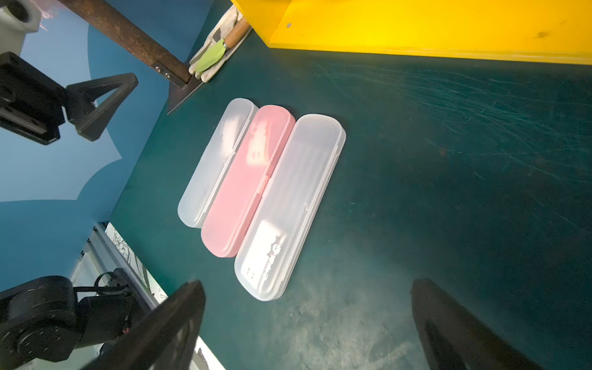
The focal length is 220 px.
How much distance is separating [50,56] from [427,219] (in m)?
0.711

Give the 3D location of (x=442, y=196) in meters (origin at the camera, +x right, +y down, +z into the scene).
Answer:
(0.137, 0.010, 0.203)

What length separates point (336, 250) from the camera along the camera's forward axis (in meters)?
0.243

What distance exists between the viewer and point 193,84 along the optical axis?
530 millimetres

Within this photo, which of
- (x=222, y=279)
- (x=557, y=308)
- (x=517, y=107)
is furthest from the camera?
(x=222, y=279)

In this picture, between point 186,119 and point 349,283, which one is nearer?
point 349,283

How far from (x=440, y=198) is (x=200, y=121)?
456 mm

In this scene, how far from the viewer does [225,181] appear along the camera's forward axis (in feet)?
1.156

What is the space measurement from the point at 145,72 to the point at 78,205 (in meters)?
0.340

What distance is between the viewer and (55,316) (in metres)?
0.306

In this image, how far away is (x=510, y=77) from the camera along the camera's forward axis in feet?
0.647

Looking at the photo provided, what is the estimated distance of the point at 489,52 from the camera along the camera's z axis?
0.207 metres

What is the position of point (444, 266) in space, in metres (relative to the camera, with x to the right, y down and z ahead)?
(0.127, 0.064, 0.190)

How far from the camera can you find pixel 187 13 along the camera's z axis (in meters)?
0.587

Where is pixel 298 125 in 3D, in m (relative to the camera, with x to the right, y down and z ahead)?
(0.005, -0.077, 0.302)

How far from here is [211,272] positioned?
0.333 metres

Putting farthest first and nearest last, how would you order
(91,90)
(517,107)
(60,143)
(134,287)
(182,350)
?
(60,143), (134,287), (91,90), (517,107), (182,350)

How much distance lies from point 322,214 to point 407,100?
15.6 cm

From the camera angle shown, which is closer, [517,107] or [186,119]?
[517,107]

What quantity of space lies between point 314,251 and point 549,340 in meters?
0.185

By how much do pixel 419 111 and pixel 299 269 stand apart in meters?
0.212

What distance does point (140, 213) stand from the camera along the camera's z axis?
495mm

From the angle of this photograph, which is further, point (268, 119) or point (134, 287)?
point (134, 287)
